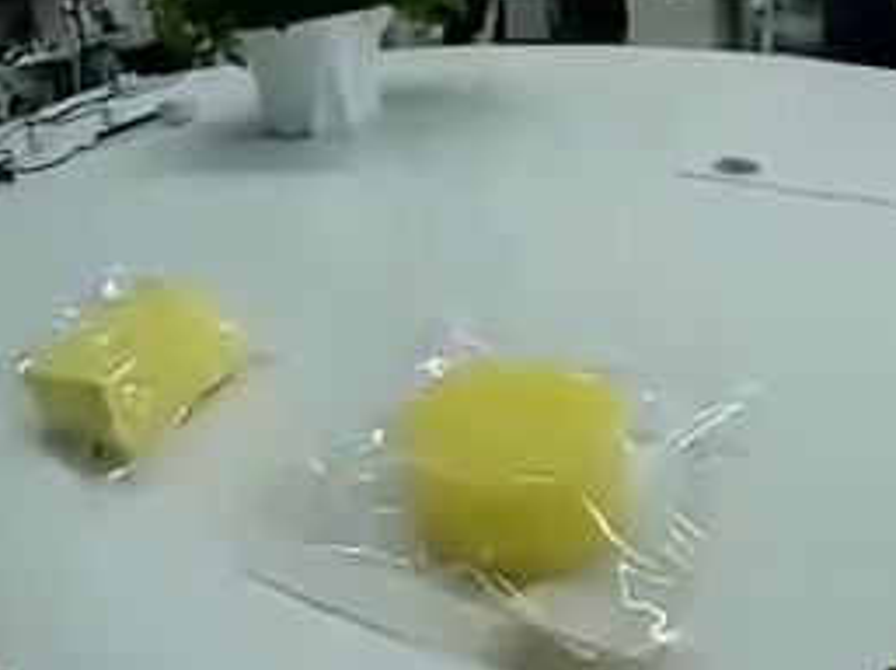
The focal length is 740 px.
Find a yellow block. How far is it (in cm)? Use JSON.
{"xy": [517, 444], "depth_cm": 23.0}
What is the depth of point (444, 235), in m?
0.484
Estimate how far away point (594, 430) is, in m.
0.229
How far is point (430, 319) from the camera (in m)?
0.387
